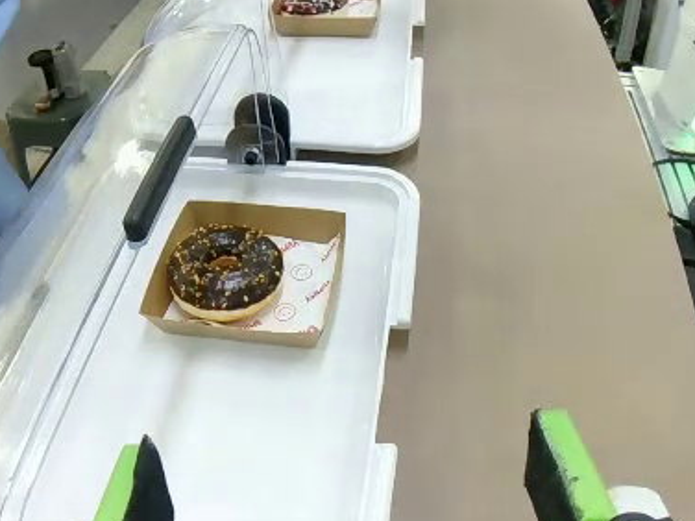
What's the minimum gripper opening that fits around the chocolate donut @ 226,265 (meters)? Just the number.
0.093
